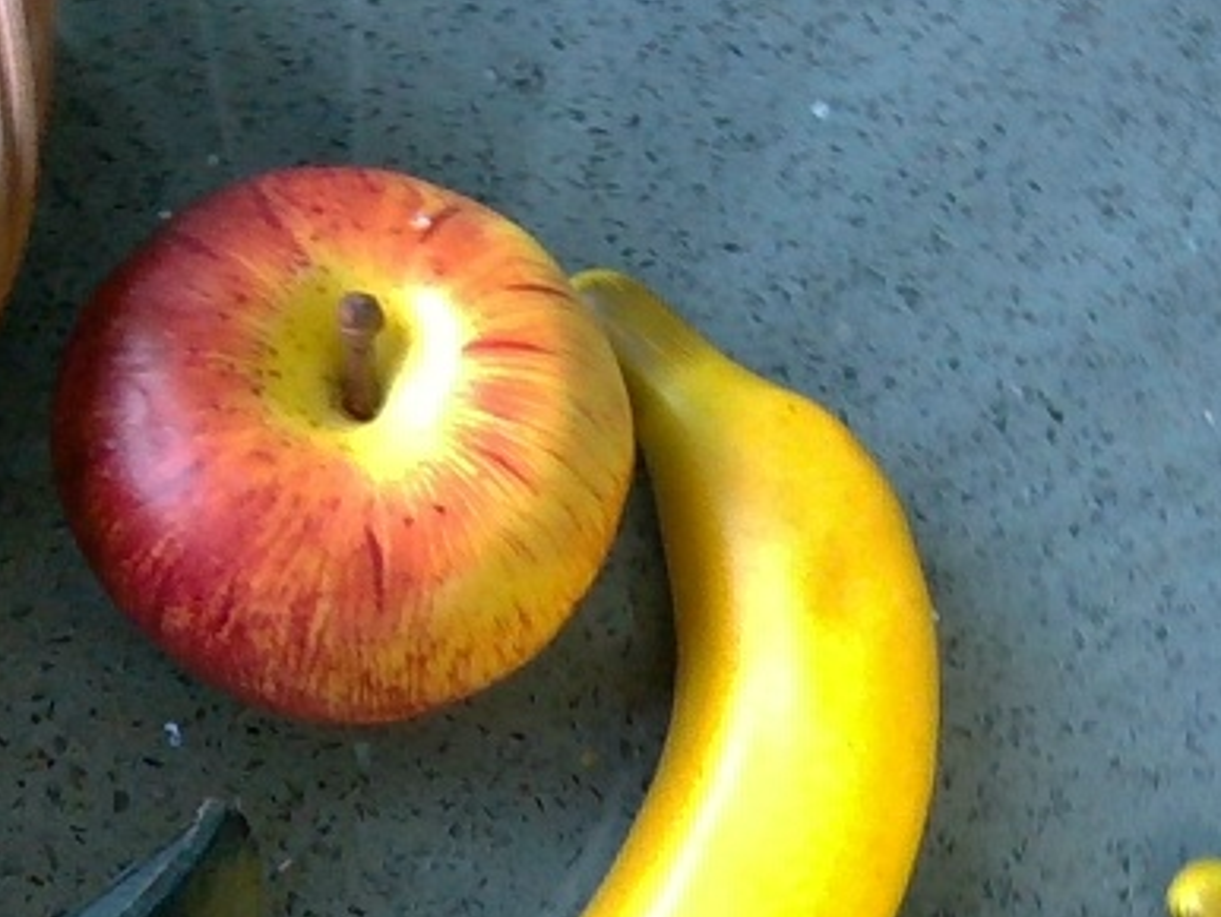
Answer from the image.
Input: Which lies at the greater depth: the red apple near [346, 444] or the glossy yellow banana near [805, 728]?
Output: I'd go with the glossy yellow banana.
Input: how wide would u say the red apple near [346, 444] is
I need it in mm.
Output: About 66 millimetres.
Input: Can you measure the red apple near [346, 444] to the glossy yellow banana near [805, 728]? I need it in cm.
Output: The distance is about 7.3 centimetres.
